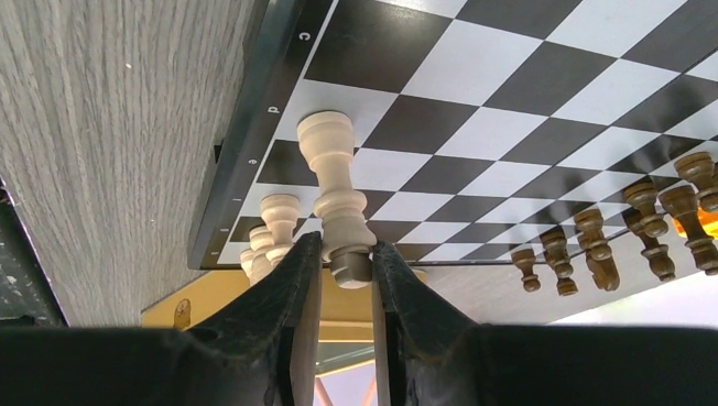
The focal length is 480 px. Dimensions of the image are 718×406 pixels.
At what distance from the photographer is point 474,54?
13.7 centimetres

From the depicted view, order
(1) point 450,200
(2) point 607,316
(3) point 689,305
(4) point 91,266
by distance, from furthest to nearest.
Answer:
1. (2) point 607,316
2. (3) point 689,305
3. (4) point 91,266
4. (1) point 450,200

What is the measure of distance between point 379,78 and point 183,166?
102 mm

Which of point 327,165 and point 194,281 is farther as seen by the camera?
point 194,281

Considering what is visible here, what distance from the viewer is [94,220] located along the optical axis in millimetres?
232

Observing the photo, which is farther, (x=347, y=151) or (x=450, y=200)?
(x=450, y=200)

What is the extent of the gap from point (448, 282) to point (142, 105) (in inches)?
13.90

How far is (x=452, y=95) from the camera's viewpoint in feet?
0.50

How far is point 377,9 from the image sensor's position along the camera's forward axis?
4.58 inches

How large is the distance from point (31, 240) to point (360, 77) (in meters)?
0.20

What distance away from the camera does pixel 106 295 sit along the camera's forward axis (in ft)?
1.12

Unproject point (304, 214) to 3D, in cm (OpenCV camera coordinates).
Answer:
(-2.5, 0.5, 22.1)

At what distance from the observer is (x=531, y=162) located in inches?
8.19

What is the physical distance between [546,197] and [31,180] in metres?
0.24

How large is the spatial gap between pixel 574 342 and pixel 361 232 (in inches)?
4.13

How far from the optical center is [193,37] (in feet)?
0.45

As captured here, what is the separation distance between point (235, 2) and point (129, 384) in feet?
0.39

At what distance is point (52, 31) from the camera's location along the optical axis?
0.13m

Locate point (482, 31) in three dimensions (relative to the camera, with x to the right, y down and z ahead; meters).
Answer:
(0.034, -0.047, 0.129)

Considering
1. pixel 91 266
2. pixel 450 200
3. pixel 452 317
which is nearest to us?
pixel 452 317

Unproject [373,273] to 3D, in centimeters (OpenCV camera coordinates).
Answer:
(0.3, 1.6, 10.6)

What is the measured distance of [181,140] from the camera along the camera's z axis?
7.20 inches
